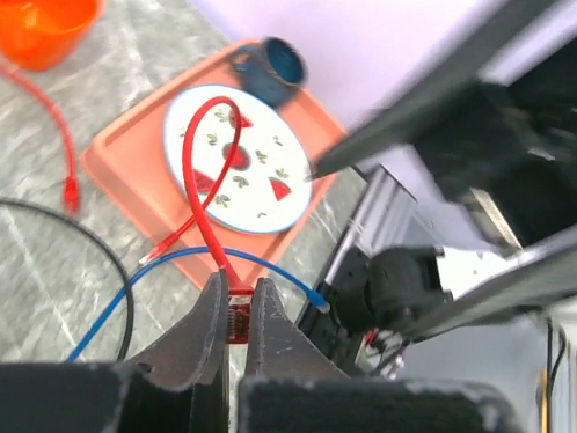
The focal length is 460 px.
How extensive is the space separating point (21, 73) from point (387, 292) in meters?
0.444

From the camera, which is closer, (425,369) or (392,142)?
(392,142)

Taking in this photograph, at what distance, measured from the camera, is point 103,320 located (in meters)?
0.403

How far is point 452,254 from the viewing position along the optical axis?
0.482 metres

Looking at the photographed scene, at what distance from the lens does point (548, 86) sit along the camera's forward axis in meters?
0.197

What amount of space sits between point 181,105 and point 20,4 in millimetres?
200

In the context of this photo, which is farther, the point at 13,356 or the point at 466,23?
the point at 466,23

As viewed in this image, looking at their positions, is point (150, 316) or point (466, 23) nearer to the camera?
point (150, 316)

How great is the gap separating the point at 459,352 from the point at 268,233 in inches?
15.18

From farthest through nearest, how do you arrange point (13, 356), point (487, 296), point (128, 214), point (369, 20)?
point (369, 20)
point (128, 214)
point (13, 356)
point (487, 296)

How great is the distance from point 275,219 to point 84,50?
11.71 inches

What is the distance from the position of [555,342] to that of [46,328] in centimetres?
85.0

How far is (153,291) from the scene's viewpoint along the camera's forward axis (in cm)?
44.8

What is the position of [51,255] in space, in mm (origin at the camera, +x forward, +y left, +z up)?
(403, 218, -36)

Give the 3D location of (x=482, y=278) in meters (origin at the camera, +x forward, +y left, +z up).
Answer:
(0.467, -0.197, -0.063)

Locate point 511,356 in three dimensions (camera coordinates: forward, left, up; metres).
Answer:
(0.780, -0.380, -0.239)

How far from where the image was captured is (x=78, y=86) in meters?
0.495

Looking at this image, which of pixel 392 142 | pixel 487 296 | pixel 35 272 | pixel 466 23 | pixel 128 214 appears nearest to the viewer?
pixel 487 296

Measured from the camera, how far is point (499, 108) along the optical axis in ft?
0.644

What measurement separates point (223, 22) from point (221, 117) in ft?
0.740

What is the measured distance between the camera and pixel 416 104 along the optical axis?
0.178 metres

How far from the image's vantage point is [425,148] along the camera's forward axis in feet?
0.733

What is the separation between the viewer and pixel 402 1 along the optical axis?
0.594 metres
